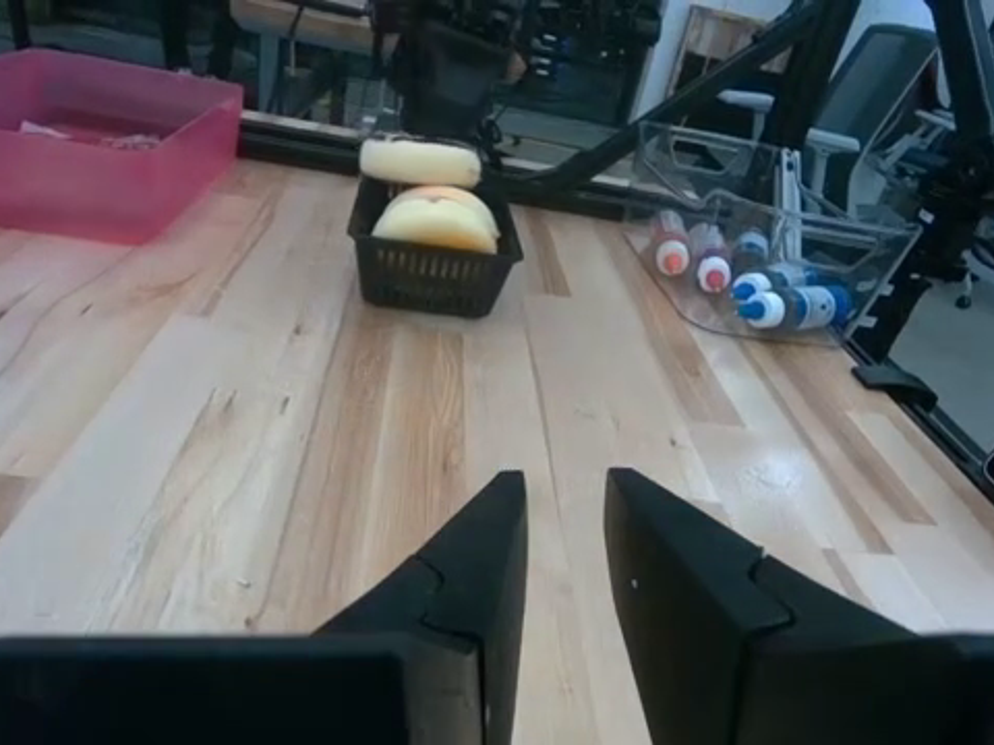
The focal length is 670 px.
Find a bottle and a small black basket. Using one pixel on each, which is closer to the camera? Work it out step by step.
Bottle: pixel (794, 309), depth ≈ 53.4 cm
Small black basket: pixel (417, 278), depth ≈ 44.4 cm
Depths: 44.4 < 53.4
Closer: small black basket
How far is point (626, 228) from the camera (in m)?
0.712
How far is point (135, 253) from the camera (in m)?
0.456
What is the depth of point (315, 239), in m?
0.537
